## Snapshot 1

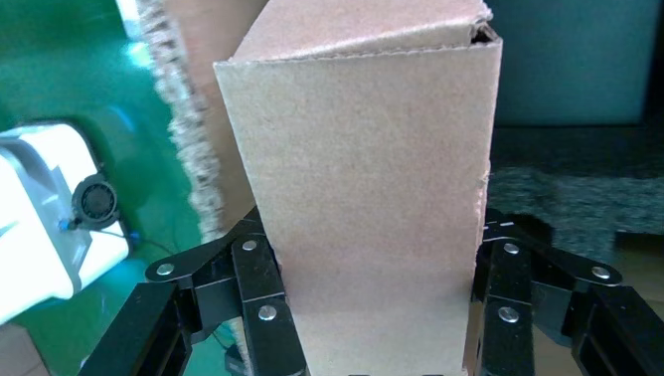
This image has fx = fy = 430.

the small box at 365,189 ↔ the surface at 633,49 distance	0.322 m
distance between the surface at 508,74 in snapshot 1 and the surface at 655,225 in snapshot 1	0.163 m
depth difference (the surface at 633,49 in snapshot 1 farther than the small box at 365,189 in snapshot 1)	0.207 m
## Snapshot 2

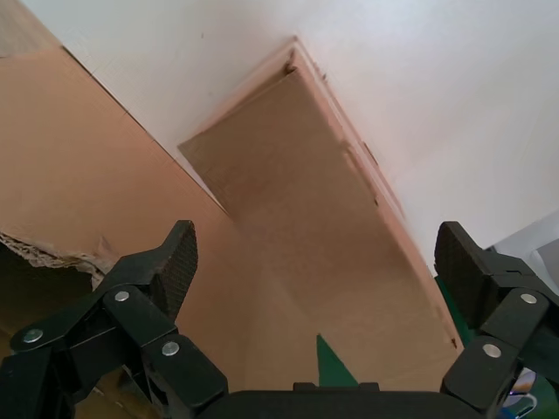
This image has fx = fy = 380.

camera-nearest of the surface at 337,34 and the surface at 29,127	the surface at 29,127
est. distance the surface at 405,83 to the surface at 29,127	0.309 m
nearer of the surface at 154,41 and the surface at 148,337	the surface at 148,337
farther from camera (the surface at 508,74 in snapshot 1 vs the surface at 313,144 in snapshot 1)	the surface at 508,74 in snapshot 1
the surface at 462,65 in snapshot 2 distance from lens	0.341 m
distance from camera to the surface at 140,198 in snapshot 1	1.676 m
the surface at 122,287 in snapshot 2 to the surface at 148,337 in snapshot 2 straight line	0.026 m
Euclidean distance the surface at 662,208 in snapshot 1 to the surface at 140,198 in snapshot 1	1.694 m
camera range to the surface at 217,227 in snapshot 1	0.239 m
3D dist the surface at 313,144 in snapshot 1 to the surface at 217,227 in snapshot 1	0.150 m
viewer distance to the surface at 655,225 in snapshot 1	0.273 m
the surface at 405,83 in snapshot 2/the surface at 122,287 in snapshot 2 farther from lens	the surface at 405,83 in snapshot 2
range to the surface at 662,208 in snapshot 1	0.267 m
